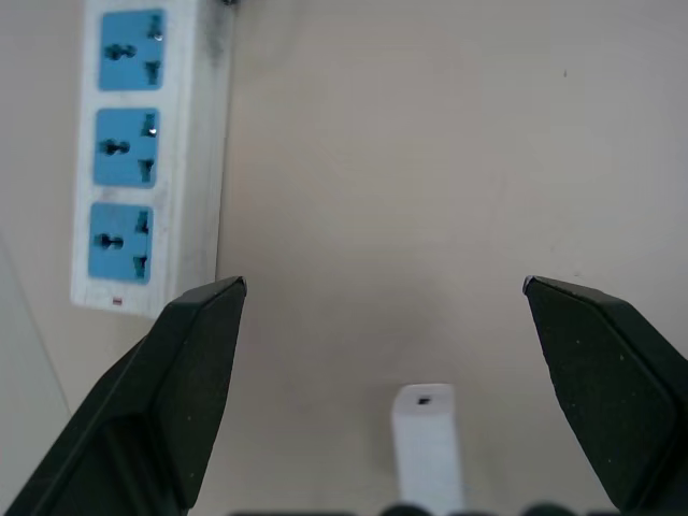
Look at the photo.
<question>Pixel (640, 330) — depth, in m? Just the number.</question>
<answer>0.070</answer>
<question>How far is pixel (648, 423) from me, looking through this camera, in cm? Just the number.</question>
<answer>6.3</answer>
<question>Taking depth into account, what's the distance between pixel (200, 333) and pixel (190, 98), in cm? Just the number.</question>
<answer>15.2</answer>
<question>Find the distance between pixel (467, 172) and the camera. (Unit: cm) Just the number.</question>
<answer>19.0</answer>
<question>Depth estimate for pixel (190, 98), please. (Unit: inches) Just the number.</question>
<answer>7.5</answer>
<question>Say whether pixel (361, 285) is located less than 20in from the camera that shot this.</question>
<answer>yes</answer>
